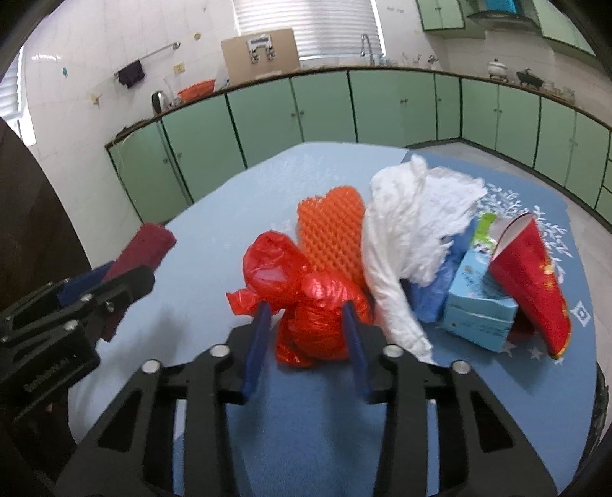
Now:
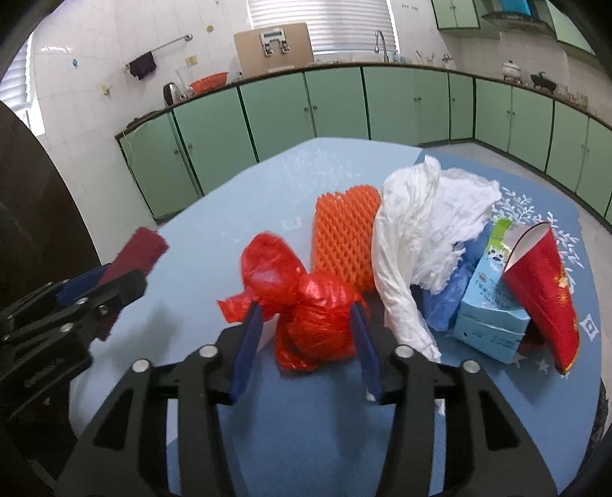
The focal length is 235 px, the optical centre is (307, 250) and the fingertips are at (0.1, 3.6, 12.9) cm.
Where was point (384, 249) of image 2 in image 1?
[375, 244]
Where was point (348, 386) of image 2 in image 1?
[345, 384]
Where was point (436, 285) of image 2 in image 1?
[426, 277]
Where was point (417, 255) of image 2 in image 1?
[407, 249]
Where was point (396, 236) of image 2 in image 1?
[386, 231]
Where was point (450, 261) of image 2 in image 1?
[438, 254]
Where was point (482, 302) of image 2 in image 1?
[469, 293]
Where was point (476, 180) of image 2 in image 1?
[460, 178]
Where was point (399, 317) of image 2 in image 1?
[389, 310]
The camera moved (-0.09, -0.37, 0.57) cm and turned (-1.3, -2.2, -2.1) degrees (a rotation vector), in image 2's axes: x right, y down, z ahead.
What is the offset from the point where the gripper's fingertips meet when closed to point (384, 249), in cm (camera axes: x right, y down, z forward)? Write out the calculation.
In image 1: (375, 244)
Lens distortion: small
Without the rotation = (375, 244) rotated by (1.3, 2.2, 2.1) degrees = (385, 241)
Shift in y = 241 - 249 = -8 px, too small to triangulate
Estimated depth ≈ 13.2 cm
Right of the camera ≈ 4.5 cm
Down from the camera ≈ -0.1 cm
From the fingertips = (right, down, depth) - fingertips = (4.5, -0.1, 13.2) - (0.1, 3.6, 12.9) = (4.4, -3.7, 0.3) cm
Between the fingers? no
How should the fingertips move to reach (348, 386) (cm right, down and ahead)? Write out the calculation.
In image 1: (345, 384)
Lens distortion: too large to triangulate
Estimated depth ≈ 12.3 cm
Right of the camera ≈ 2.5 cm
Down from the camera ≈ 8.2 cm
From the fingertips = (right, down, depth) - fingertips = (2.5, 8.2, 12.3) - (0.1, 3.6, 12.9) = (2.4, 4.6, -0.6) cm
Between the fingers? no
